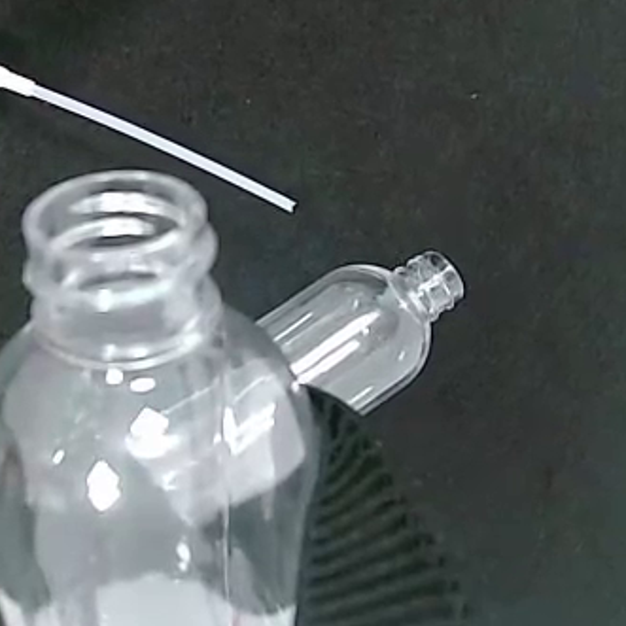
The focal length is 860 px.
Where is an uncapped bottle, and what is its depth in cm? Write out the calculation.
Pixel: (358, 331)
Edge pixels: (338, 269), (413, 378)
Size in the image = sqrt((413 - 338)**2 + (378 - 269)**2) = 132 px
Actual size ~ 4.2 cm
Distance from the camera = focal length * actual size / size in the image = 860 * 4.2 / 132 = 27.4 cm
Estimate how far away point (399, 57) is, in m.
0.272
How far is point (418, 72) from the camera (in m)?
0.274
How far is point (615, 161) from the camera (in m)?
0.299
